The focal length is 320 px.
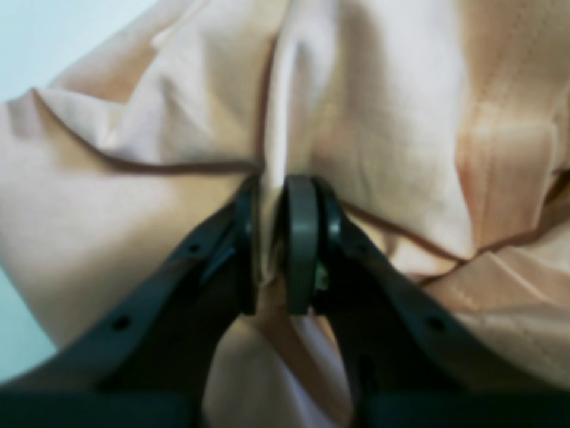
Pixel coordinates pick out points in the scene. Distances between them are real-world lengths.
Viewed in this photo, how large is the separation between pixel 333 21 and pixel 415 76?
3.1 centimetres

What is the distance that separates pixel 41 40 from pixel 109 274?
0.301 ft

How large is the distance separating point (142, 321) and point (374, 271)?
0.165 feet

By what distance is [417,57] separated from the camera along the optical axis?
0.330ft

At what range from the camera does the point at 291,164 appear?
0.376 ft

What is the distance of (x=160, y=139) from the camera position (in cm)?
11.3

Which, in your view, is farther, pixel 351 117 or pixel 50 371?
pixel 351 117

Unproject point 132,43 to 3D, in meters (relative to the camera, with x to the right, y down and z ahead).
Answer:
(-0.057, -0.063, 0.120)

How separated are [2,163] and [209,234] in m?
0.097

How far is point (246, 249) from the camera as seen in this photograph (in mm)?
93

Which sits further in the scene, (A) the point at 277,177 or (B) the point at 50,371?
(A) the point at 277,177

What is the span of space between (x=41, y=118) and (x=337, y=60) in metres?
0.114

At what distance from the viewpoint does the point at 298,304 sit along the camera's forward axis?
0.327 ft

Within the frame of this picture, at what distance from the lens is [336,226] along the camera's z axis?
9.3cm

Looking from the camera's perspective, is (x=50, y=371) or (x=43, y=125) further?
(x=43, y=125)

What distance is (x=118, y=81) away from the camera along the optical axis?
0.121 metres

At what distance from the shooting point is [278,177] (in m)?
0.107

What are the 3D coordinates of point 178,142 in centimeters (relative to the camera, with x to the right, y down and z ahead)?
(-3.7, -2.5, 11.3)

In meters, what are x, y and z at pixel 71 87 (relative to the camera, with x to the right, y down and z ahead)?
(-0.081, -0.048, 0.121)

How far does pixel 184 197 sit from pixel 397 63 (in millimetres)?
86

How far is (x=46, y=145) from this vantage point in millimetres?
125
